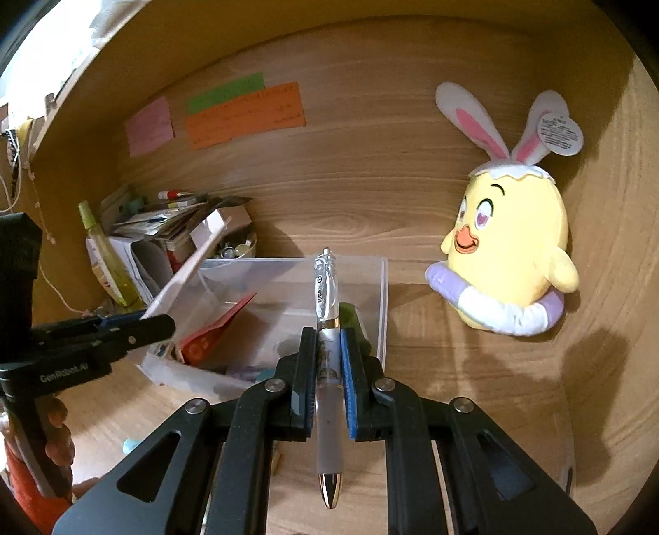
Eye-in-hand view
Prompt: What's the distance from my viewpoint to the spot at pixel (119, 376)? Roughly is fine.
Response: Approximately 25 cm.

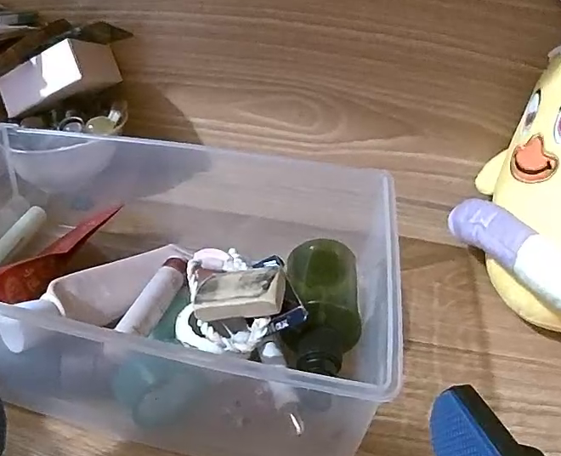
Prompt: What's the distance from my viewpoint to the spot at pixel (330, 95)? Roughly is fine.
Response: Approximately 39 cm.

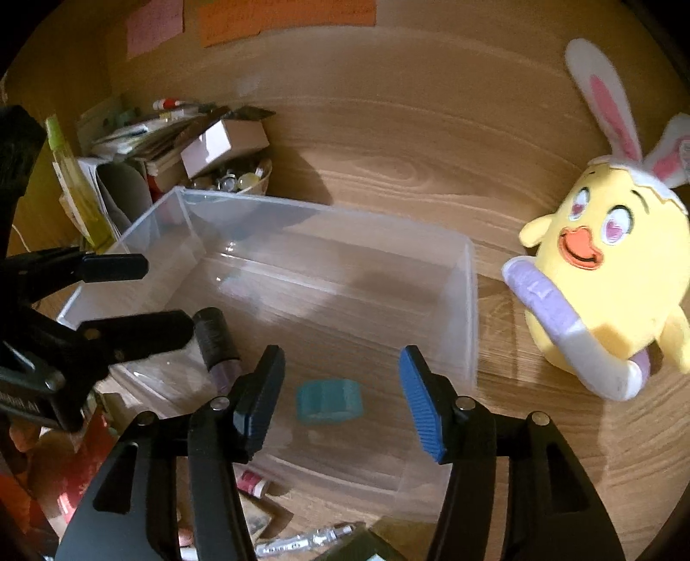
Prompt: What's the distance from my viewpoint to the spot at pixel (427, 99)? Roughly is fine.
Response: Approximately 19 cm.

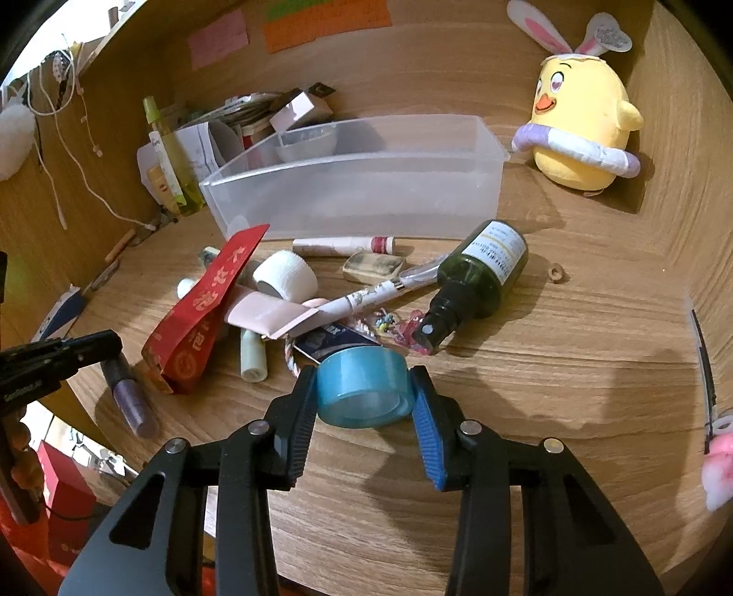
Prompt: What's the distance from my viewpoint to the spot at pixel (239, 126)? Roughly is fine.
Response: Approximately 33 cm.

